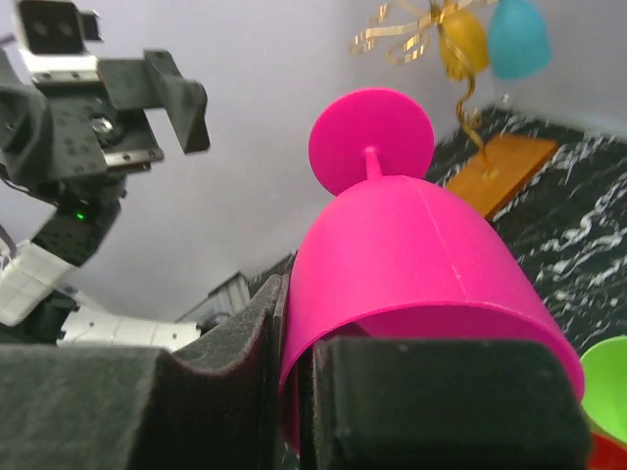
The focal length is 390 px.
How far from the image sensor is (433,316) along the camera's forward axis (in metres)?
0.151

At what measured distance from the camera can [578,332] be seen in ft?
1.534

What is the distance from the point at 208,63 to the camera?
26.80 inches

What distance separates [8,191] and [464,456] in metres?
0.869

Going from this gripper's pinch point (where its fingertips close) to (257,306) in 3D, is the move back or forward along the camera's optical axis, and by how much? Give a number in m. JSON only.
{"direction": "back", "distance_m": 0.045}

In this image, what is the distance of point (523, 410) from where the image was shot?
31 mm

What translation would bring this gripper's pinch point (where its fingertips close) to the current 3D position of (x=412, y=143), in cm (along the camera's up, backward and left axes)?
(7.1, -7.0, -6.4)

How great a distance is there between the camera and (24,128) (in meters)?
0.246

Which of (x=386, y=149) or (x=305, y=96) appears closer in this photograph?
(x=386, y=149)

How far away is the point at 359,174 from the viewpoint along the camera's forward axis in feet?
0.754

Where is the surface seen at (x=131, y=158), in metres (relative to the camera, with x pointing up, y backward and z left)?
(0.065, -0.311, 0.148)

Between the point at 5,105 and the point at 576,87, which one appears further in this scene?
the point at 576,87

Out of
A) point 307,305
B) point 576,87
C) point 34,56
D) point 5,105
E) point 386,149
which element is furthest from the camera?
point 576,87

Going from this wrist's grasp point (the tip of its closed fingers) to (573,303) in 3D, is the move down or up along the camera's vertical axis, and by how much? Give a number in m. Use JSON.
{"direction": "down", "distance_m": 0.066}

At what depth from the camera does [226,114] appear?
732 millimetres

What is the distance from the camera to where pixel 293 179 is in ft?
2.774

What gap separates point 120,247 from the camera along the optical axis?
792mm

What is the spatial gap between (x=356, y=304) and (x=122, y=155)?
0.921 ft

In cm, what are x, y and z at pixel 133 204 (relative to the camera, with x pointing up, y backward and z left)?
(6.8, -75.7, 35.6)

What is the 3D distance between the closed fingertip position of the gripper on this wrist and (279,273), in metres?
0.720

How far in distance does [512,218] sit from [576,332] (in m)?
0.220

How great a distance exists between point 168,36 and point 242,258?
1.550ft

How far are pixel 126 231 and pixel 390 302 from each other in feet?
2.612

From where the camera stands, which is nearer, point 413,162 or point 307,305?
point 307,305

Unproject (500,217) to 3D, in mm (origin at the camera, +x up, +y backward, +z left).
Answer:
(35, -647, -314)

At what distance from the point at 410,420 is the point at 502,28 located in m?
0.653

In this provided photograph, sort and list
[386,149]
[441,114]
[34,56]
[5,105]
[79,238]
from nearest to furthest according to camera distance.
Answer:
[386,149]
[5,105]
[34,56]
[79,238]
[441,114]
